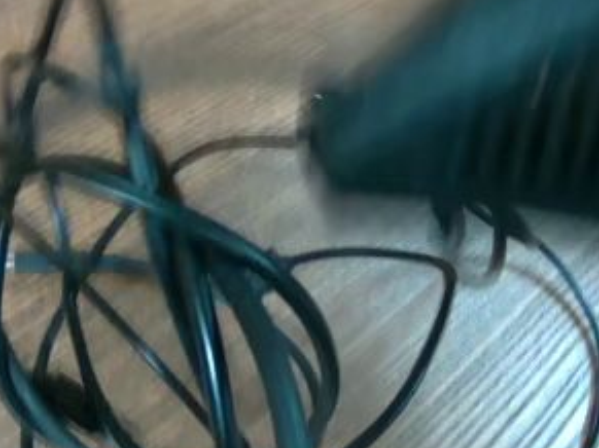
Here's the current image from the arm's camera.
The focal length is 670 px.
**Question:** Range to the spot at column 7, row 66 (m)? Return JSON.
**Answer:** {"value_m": 0.255}

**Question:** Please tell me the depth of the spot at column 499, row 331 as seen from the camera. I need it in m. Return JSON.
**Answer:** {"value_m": 0.275}

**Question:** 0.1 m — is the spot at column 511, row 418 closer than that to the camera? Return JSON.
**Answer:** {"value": false}

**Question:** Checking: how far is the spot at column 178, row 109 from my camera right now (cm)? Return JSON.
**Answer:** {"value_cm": 26.9}

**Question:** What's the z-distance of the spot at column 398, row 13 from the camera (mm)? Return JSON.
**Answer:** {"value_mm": 320}

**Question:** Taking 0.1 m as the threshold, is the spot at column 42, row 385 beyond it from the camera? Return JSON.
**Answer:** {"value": true}

